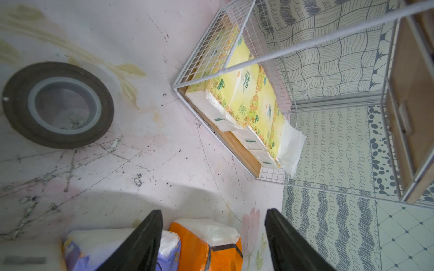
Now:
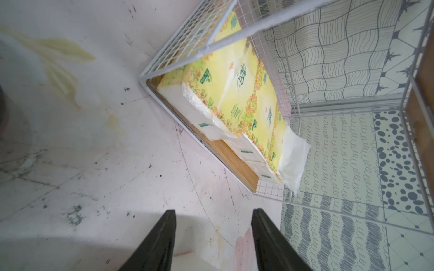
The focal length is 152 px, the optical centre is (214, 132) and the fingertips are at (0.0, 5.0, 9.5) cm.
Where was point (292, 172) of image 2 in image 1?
[289, 159]
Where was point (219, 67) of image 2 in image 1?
[230, 76]
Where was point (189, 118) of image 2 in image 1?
[207, 114]
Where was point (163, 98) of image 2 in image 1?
[188, 100]
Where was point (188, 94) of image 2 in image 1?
[209, 97]
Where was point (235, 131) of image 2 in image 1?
[242, 124]
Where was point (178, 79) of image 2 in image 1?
[202, 87]
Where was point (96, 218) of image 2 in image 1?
[149, 184]
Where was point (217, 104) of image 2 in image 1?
[228, 104]
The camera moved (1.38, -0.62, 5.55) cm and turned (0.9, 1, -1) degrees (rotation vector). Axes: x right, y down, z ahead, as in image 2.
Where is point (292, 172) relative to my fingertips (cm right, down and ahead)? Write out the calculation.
In image 1: (289, 159)
Lens distortion: small
With the camera's turn undone = (289, 159) rotated by (-0.9, -1, 1) degrees = (285, 163)
Disparity in y = 163 - 172 = -9 px, too small to triangulate
Depth ≈ 30.2 cm
Right of the camera ≈ 15.5 cm
Down from the camera ≈ 7.6 cm
Offset = (right, down, depth) - fingertips = (15.5, 7.6, 30.2) - (0.0, 5.0, 9.5) = (15.5, 2.6, 20.7) cm
If I closed now, would that point be between the fingertips? no
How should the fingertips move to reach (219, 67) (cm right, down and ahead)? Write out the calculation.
In image 1: (230, 76)
Lens distortion: small, but non-square pixels can throw off triangulation
Depth ≈ 15.1 cm
Right of the camera ≈ 0.5 cm
Down from the camera ≈ -6.0 cm
Offset = (right, down, depth) - fingertips = (0.5, -6.0, 15.1) - (0.0, 5.0, 9.5) = (0.5, -11.0, 5.6) cm
If I closed now, would that point be between the fingertips? no
